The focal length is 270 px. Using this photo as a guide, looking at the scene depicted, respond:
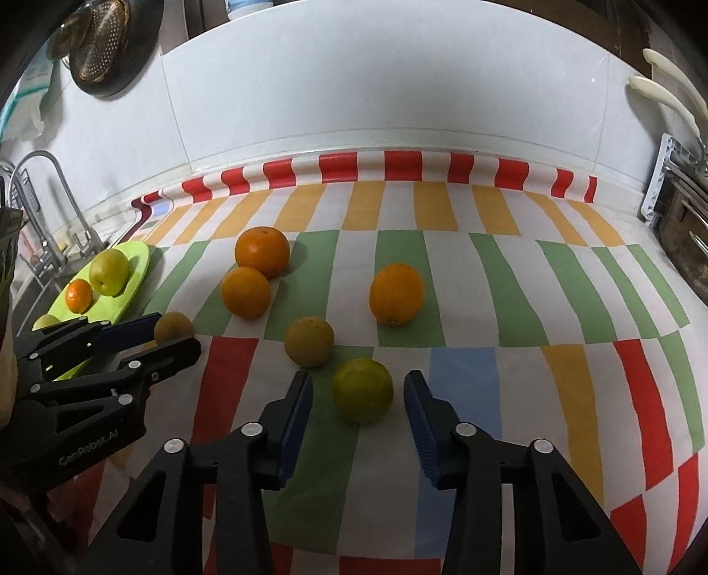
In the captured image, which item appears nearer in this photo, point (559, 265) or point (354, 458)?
point (354, 458)

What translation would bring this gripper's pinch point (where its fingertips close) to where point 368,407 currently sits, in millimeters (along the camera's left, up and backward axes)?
(-3, -7, 19)

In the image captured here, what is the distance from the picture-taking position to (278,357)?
150 millimetres

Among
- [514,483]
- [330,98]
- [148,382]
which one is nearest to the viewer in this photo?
[514,483]

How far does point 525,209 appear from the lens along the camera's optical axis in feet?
0.80

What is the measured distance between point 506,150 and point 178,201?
1.528 ft

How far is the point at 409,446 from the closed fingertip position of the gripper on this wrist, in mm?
40

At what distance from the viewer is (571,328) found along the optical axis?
14.2 centimetres

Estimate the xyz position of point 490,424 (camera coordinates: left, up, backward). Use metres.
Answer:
(-0.065, -0.058, -0.113)

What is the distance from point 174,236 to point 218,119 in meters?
0.16

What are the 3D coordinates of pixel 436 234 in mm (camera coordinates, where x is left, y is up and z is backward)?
(-66, 59, -218)

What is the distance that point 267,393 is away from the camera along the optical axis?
13.5 centimetres

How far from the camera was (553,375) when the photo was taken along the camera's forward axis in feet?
0.41

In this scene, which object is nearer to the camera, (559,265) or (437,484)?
(437,484)

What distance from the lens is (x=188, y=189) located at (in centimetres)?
31.2

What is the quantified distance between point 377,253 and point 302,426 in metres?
0.15

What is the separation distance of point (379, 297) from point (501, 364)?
7.9 cm

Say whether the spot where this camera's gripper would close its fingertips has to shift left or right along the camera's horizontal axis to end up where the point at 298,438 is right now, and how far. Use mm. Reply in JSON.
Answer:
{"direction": "left", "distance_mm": 22}

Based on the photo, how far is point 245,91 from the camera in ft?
0.77

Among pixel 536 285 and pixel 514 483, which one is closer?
pixel 514 483

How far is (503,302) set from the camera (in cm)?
16.3

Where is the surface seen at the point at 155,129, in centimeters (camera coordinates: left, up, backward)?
(30.0, 26.0, -25.6)

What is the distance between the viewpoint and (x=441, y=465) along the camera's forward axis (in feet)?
0.21

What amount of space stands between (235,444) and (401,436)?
77mm

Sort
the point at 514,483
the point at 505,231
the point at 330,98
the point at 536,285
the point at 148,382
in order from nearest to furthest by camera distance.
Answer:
the point at 514,483 < the point at 148,382 < the point at 536,285 < the point at 505,231 < the point at 330,98

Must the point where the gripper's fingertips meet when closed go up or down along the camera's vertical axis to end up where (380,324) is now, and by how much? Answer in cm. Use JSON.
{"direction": "up", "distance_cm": 2.5}

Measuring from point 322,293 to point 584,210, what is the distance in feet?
1.11
